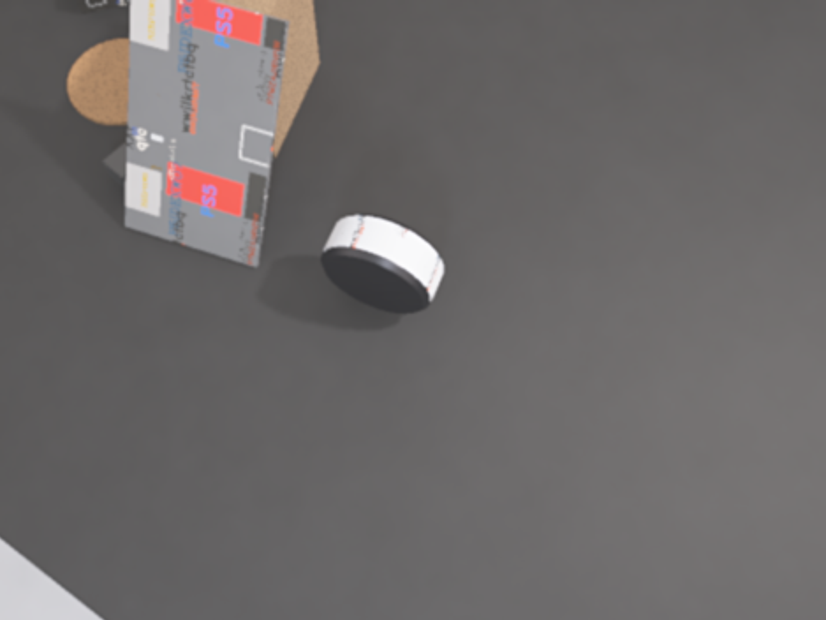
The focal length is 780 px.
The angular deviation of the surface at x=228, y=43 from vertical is 37°.
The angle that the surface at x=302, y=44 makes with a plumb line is 0°.
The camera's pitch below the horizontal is 67°.
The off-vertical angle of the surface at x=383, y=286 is 0°.
